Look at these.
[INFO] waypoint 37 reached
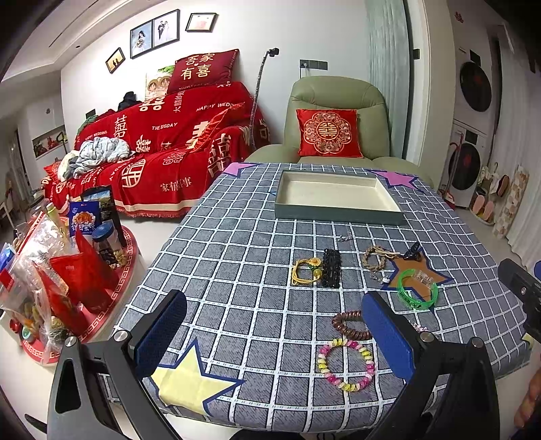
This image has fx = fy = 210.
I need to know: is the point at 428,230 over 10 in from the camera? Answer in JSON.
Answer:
{"answer": true}
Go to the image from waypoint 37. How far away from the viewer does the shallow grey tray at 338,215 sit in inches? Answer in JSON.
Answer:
{"answer_in": 16.5}
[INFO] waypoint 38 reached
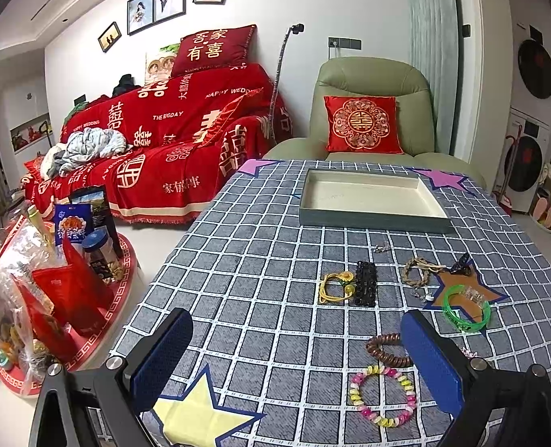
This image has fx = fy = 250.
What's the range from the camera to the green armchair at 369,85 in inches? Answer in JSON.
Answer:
{"answer_in": 50.2}
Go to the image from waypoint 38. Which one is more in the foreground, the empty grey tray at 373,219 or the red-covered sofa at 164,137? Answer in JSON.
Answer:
{"answer": "empty grey tray"}
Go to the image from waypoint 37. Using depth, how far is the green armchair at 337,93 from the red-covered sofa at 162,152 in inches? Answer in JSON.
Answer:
{"answer_in": 55.2}
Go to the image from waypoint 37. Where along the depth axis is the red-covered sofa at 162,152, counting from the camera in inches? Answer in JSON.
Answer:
{"answer_in": 54.9}
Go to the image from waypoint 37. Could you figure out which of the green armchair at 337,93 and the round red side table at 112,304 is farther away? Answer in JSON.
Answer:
{"answer": "green armchair"}
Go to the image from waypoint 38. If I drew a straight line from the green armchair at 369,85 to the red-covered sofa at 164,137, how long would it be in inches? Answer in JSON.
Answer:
{"answer_in": 60.0}
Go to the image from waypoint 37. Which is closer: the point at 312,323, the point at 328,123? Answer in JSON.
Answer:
{"answer": "point at 312,323"}
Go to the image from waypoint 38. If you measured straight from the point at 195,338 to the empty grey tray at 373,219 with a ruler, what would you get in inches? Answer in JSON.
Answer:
{"answer_in": 13.4}
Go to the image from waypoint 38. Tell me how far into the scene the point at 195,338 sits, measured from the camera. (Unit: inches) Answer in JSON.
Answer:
{"answer_in": 10.3}
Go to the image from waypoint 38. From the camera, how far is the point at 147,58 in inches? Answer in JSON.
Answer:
{"answer_in": 66.0}
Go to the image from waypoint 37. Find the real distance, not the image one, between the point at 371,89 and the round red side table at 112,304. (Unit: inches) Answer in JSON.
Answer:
{"answer_in": 76.5}
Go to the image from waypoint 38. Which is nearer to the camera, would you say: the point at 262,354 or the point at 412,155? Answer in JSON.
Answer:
{"answer": "point at 262,354"}
